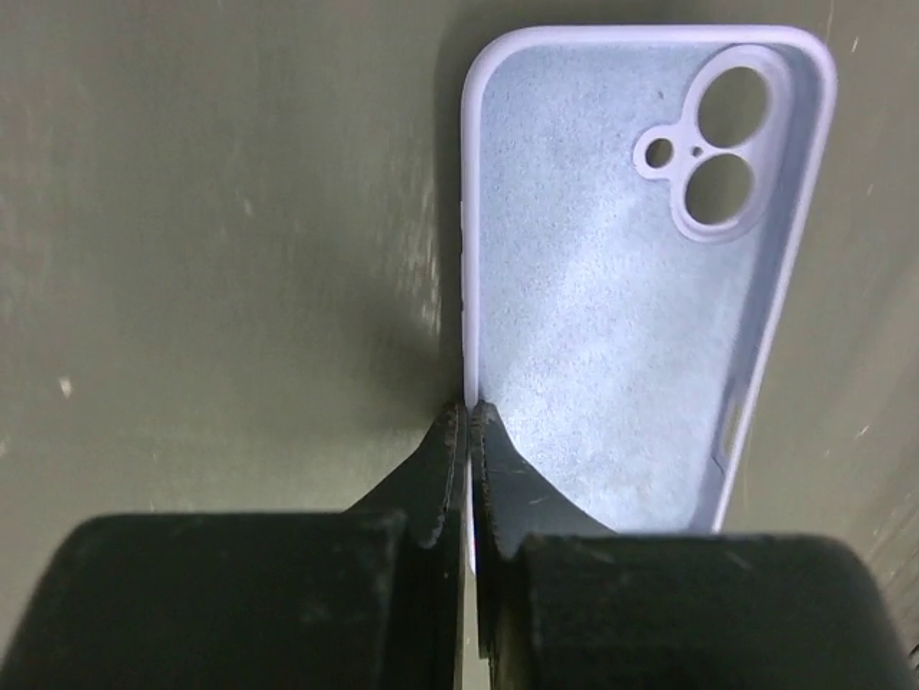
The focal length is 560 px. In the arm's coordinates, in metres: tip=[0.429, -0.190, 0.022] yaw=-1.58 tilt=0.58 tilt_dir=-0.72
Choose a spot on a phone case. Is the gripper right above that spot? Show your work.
Phone case: at (621, 308)
Going straight down, the gripper lands at: (468, 415)
Error right in the picture ≈ 0.044 m
Error up in the picture ≈ 0.024 m
Picture right, in the arm's axes = (cos(yaw), sin(yaw)) = (cos(-1.58), sin(-1.58)) = (-0.009, -1.000)
Picture up, in the arm's axes = (-sin(yaw), cos(yaw)) = (1.000, -0.009)
Move = error right × picture right + error up × picture up = 0.044 × (-0.009, -1.000) + 0.024 × (1.000, -0.009) = (0.024, -0.044) m
New position = tip + move = (0.429, -0.190) + (0.024, -0.044) = (0.453, -0.234) m
Distance to move = √(0.024² + (-0.044)²) = 0.050 m
Lined up (within 0.02 m)? 0.050 ≥ 0.02, so no
